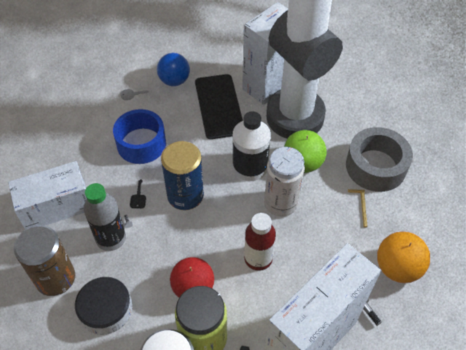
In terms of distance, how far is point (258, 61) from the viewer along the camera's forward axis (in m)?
1.10

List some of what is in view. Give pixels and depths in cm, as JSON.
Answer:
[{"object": "bottle", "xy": [103, 218], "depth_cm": 91.6}, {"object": "jar", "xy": [283, 181], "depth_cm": 94.4}]

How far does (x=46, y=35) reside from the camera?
1300 millimetres

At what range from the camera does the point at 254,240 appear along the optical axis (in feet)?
2.98

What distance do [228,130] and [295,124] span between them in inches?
5.10

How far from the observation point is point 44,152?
43.97 inches

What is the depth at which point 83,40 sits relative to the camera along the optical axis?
1.29 m

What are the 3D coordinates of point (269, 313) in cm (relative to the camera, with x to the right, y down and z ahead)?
(5.7, 21.9, 93.8)

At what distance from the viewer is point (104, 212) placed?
912mm

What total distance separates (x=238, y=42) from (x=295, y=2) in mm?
394

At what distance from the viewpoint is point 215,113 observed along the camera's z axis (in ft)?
3.81

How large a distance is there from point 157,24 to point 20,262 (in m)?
0.67

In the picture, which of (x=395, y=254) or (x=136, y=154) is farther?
(x=136, y=154)

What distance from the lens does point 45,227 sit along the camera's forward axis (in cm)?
88.5

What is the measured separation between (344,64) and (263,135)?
354 mm

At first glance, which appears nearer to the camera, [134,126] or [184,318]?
[184,318]

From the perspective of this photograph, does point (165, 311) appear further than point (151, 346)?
Yes

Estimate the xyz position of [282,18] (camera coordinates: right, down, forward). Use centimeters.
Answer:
(8.3, -26.1, 98.5)
